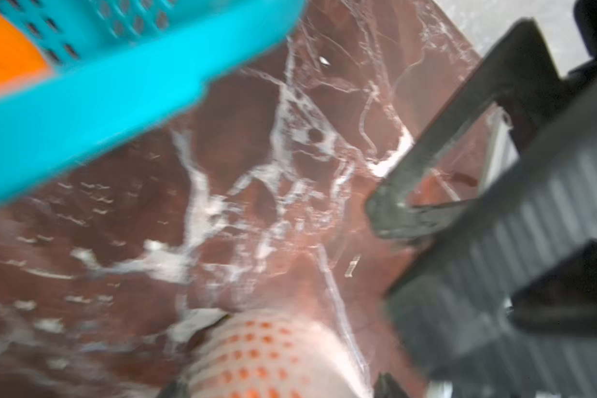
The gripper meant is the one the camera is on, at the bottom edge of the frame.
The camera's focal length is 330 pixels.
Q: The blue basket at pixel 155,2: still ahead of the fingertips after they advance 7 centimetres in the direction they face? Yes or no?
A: yes
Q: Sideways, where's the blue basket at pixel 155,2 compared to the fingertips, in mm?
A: left 55 millimetres
